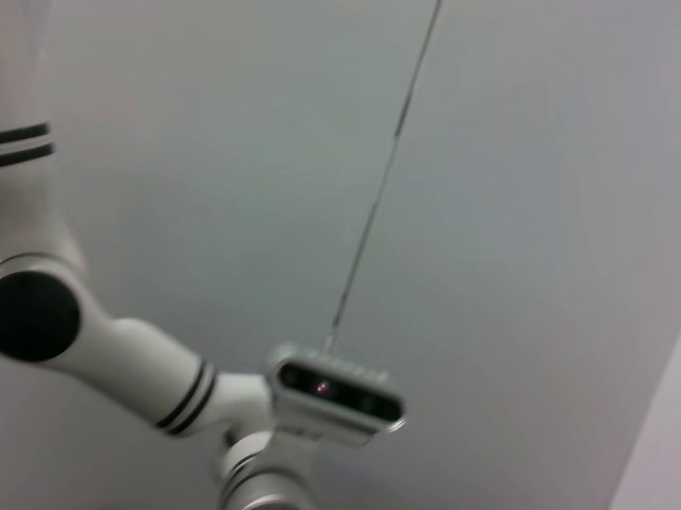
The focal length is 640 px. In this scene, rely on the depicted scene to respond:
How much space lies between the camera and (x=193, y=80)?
2.303 ft

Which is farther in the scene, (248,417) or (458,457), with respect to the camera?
(458,457)

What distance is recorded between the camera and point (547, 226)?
0.77m

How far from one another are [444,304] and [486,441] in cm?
18.6

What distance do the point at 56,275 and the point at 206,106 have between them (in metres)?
0.32

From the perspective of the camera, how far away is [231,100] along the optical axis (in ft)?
2.32

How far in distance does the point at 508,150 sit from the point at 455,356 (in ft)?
0.83

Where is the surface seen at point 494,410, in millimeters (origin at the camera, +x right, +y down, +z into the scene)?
(181, 191, 800)

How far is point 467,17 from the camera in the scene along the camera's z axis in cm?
71.3

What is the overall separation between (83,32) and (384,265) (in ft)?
1.35

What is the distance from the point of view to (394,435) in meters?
0.79

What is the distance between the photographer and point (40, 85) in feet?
2.25

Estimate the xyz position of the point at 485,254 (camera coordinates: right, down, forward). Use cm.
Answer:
(16.4, -0.3, 76.4)

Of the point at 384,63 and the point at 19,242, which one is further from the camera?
the point at 384,63

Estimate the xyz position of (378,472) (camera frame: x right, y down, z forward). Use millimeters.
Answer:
(37, 264, 791)

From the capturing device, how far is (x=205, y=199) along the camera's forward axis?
72.2cm

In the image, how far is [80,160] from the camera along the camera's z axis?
0.70 m

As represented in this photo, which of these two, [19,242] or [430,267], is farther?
[430,267]

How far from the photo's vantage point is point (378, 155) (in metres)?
0.73

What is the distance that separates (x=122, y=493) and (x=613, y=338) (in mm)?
619

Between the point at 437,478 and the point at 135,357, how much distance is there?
473mm
